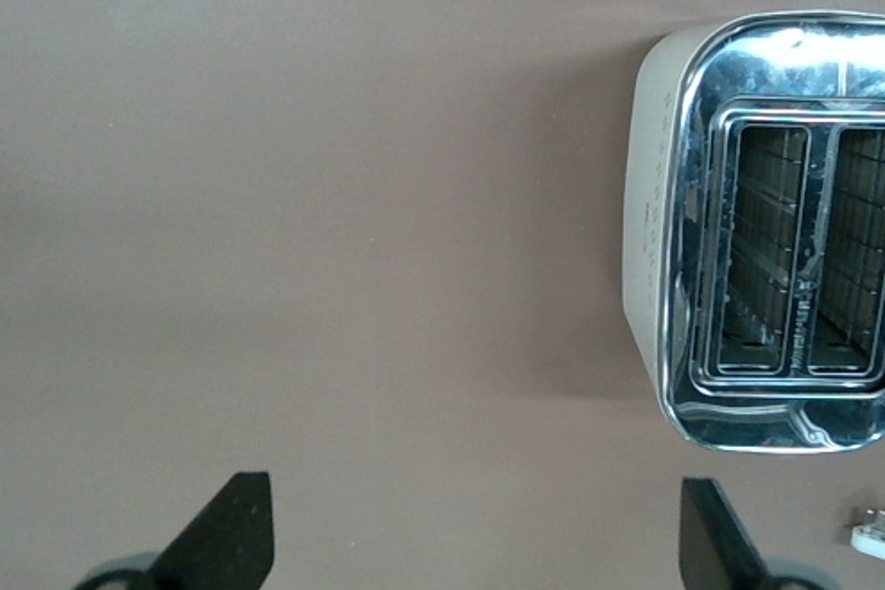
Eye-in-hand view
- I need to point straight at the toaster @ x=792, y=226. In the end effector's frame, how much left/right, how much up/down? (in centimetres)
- 16 centimetres to the right, then 4 centimetres up
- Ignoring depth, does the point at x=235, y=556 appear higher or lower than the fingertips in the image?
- lower
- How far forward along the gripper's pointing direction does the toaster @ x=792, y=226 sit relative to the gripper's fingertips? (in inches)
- 9 inches
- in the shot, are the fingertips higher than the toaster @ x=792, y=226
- no
